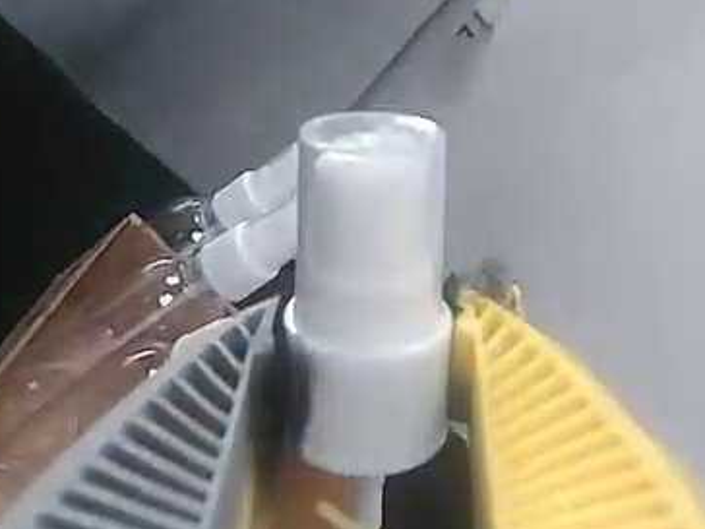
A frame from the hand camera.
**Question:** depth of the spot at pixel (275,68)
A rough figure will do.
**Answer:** 75 cm

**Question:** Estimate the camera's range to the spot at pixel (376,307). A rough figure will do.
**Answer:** 12 cm

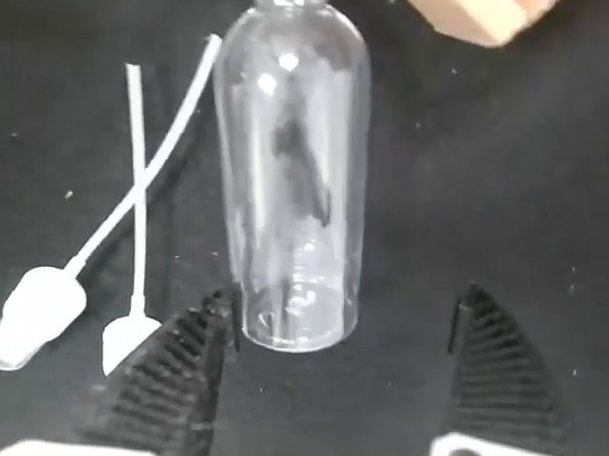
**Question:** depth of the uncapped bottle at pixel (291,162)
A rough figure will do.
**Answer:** 12 cm

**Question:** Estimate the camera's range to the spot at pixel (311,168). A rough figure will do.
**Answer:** 12 cm

